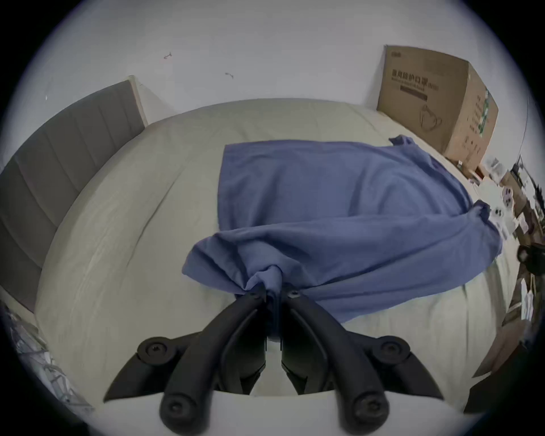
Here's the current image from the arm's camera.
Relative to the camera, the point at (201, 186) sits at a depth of 0.24 metres.
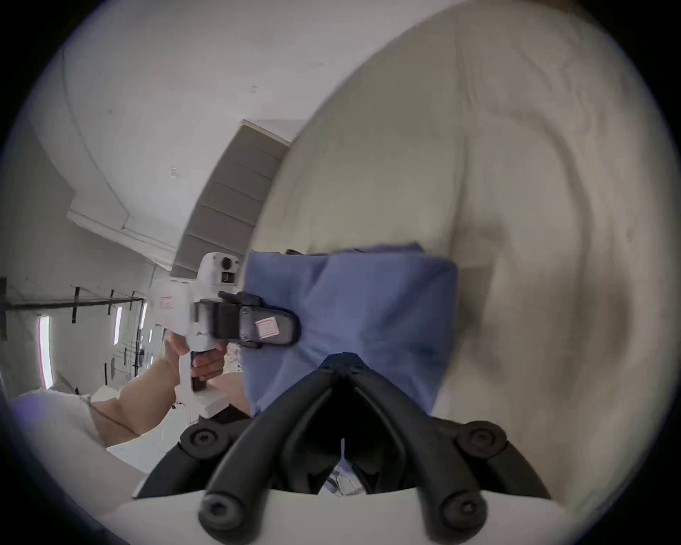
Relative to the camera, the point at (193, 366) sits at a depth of 0.21 metres.
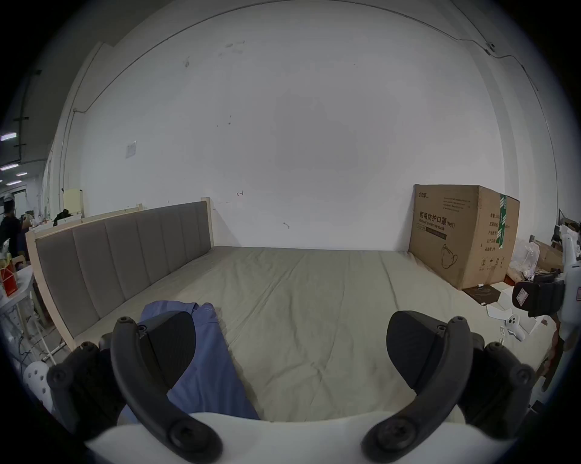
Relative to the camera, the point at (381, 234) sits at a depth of 1.13 metres.
